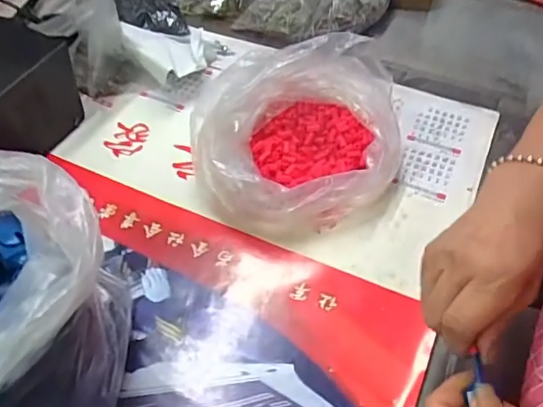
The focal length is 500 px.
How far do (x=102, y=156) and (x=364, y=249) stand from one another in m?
0.31

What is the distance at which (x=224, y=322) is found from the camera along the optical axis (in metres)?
0.45

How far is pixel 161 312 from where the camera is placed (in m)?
0.46

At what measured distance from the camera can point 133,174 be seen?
1.835ft

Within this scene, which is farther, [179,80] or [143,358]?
[179,80]

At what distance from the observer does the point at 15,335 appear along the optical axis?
0.25m

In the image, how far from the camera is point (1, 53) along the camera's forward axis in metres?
0.53

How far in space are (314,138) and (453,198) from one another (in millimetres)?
163

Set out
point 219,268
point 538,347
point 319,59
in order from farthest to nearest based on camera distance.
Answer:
1. point 319,59
2. point 219,268
3. point 538,347

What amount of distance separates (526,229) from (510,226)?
0.01 meters

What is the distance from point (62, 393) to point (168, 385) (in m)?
0.13

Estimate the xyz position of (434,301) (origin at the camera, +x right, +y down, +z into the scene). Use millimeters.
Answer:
(106, 64, 324)

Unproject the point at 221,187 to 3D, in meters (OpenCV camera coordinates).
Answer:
(-0.050, -0.016, 0.500)

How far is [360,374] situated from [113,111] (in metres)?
0.42

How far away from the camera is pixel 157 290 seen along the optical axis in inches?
18.71

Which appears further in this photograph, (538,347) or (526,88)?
(526,88)

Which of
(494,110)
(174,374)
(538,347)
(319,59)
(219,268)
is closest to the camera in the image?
(538,347)

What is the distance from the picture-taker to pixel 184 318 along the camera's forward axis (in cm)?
45.7

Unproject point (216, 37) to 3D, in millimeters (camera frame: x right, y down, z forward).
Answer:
(-75, -227, 690)

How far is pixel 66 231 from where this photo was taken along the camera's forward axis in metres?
0.30

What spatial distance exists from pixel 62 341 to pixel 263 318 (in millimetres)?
193

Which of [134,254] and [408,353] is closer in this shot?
[408,353]

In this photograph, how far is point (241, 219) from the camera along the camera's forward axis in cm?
50.4
